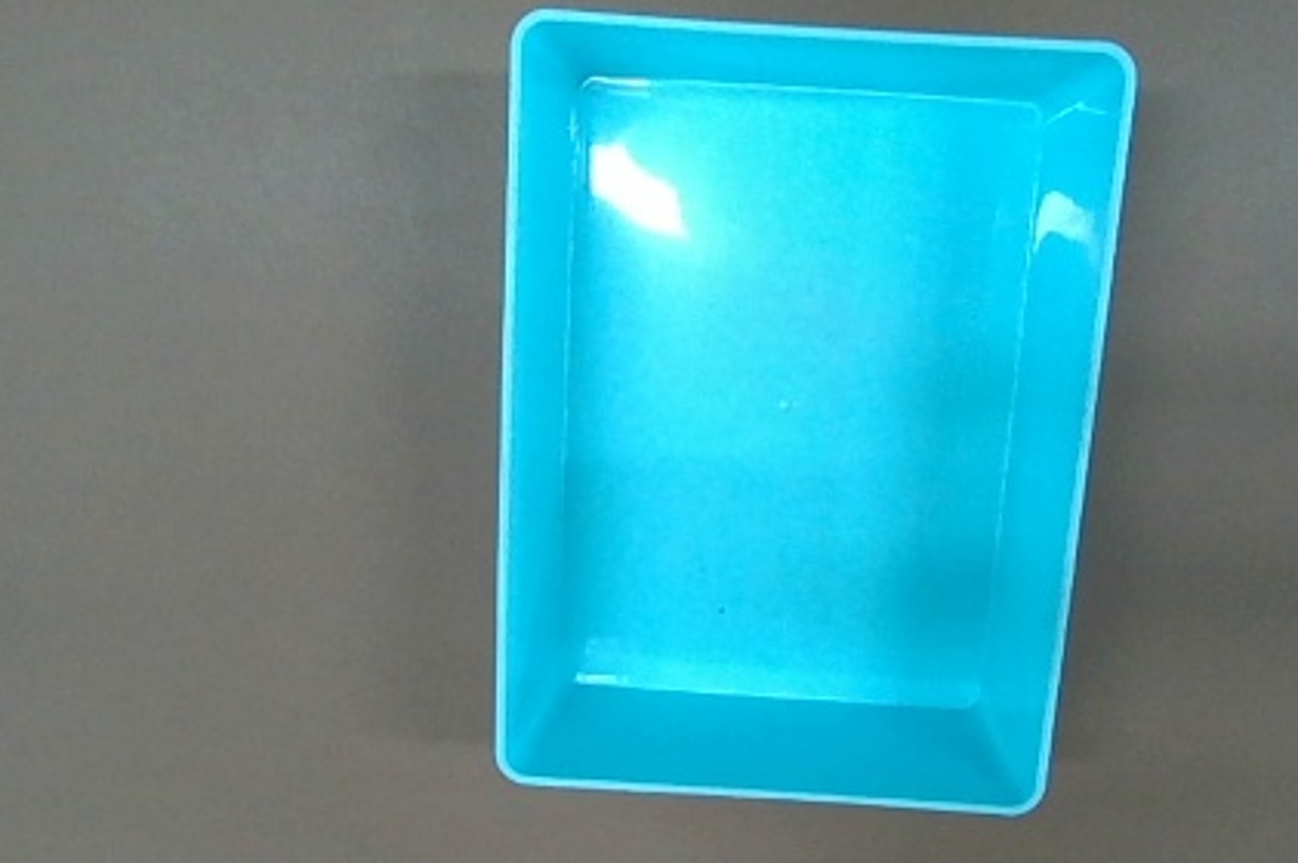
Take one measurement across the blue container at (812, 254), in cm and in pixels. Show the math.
True size ≈ 32.1 cm
Edges: (781, 796), (825, 33)
Size in the image = √((825 − 781)² + (796 − 33)²) = 764 px
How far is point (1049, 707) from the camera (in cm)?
51.8
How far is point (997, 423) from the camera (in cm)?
58.9
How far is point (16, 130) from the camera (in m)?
0.566
